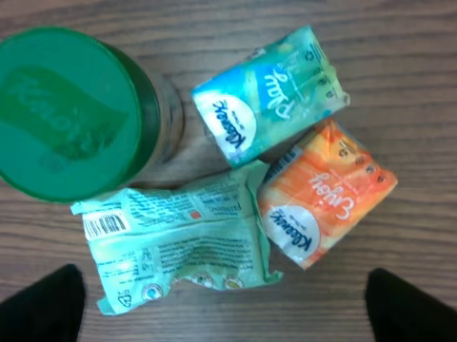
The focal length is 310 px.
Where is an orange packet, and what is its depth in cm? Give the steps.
Pixel: (327, 185)
Opposite edges: (284, 155), (352, 227)
Size in pixels = √((352 − 284)² + (227 − 155)²) = 99 px
True size ≈ 5.4 cm
Distance from the camera = focal length × true size ÷ size in pixels = 310 × 5.4 ÷ 99 = 16.9 cm
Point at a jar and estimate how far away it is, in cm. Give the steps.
Pixel: (77, 120)
Opposite edges: (38, 197), (106, 44)
Size in pixels = √((106 − 38)² + (197 − 44)²) = 167 px
True size ≈ 6.4 cm
Distance from the camera = focal length × true size ÷ size in pixels = 310 × 6.4 ÷ 167 = 11.9 cm
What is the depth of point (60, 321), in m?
0.08
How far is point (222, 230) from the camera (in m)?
0.17
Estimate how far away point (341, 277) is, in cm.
20.7
